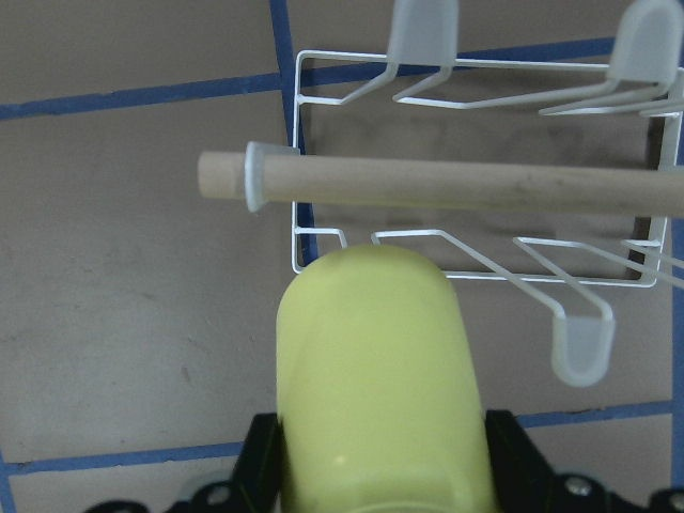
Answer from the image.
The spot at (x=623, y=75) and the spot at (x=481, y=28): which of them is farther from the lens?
The more distant is the spot at (x=481, y=28).
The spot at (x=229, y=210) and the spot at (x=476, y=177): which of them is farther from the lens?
The more distant is the spot at (x=229, y=210).
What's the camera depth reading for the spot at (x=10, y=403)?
Its depth is about 0.341 m.
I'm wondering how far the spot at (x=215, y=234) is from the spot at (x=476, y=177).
Roughly 0.216 m in a straight line.
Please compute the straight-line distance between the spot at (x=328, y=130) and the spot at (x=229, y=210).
My estimate is 0.080 m.
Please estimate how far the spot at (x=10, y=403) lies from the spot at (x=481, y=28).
My estimate is 0.394 m.
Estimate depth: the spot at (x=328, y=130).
Looks like 0.304 m.
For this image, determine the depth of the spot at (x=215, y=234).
0.317 m.
